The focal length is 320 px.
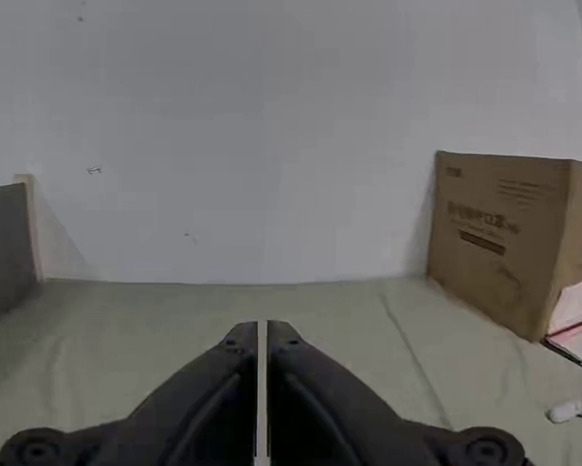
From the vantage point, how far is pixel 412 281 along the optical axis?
3.888 feet

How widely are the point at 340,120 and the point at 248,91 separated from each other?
0.334 metres

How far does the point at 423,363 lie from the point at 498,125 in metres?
1.103

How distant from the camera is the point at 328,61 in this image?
3.253ft

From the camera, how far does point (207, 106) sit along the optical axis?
948mm

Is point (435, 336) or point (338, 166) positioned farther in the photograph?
point (338, 166)

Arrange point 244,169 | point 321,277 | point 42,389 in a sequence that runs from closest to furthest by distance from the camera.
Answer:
point 42,389 → point 244,169 → point 321,277

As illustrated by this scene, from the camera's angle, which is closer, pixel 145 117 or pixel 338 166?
pixel 145 117

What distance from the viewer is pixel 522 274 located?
77.8 centimetres

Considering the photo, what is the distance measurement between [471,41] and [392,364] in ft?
4.240

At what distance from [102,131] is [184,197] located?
361 millimetres

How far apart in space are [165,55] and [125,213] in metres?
0.548

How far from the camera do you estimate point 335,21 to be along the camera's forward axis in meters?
0.958

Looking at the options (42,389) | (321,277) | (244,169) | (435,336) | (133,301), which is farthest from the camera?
(321,277)

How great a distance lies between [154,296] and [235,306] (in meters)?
0.266

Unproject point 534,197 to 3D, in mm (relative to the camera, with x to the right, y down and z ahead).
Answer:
(684, -76, 731)

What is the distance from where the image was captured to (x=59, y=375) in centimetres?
50.7

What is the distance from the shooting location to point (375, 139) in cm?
109.9

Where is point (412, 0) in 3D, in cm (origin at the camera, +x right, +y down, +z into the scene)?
(51.2, -89.6, 98.5)

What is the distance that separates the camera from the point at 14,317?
658mm

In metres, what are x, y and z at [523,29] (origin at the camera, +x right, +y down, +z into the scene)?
(1.195, -0.947, 1.094)

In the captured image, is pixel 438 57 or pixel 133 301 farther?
pixel 438 57

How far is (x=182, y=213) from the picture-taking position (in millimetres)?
1016
